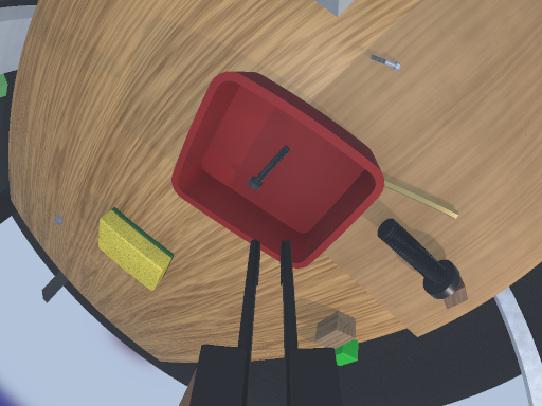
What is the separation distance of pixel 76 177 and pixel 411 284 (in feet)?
1.498

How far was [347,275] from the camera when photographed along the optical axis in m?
0.237

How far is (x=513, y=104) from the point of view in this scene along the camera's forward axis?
0.373ft

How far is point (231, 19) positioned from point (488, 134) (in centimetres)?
22.1

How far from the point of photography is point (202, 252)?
27.1 cm

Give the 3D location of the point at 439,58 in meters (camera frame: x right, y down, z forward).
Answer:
(0.120, -0.103, 0.122)

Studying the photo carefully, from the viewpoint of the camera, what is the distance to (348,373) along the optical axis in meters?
1.766

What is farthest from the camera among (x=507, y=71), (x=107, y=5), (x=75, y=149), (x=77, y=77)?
(x=75, y=149)

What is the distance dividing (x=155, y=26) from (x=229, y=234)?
21.5cm

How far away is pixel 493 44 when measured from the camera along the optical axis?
0.324 feet

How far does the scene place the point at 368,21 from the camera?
125 mm

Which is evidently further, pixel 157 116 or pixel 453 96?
pixel 157 116

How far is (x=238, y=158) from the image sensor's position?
0.198 m

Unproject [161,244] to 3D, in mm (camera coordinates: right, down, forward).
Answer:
(-140, 53, 285)

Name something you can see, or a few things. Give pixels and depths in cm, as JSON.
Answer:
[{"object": "bolt", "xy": [265, 171], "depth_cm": 18.9}, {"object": "block", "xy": [336, 330], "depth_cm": 24.3}, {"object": "tray", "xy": [294, 187], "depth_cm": 19.9}, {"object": "sponge", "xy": [133, 248], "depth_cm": 25.8}]

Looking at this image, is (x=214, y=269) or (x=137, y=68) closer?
(x=137, y=68)

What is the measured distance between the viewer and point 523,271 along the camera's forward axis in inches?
6.91

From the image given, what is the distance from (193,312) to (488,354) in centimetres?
272.1
